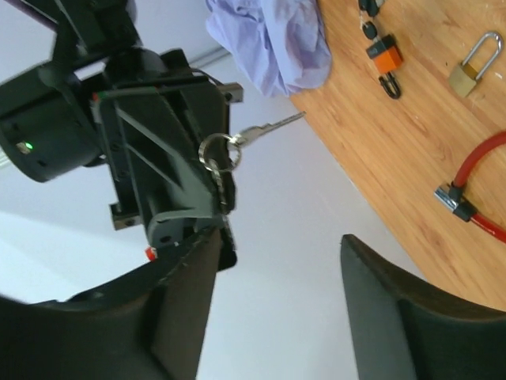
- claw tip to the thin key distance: 4 cm
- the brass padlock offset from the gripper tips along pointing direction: 24 cm
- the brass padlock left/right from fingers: right: 19 cm
